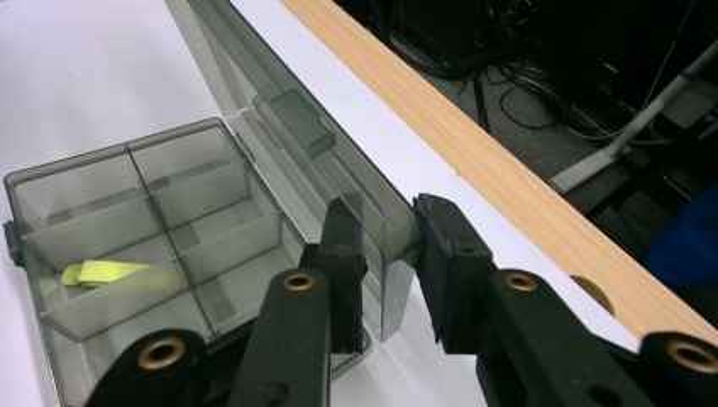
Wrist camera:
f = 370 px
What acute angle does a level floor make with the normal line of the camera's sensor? Roughly 51 degrees
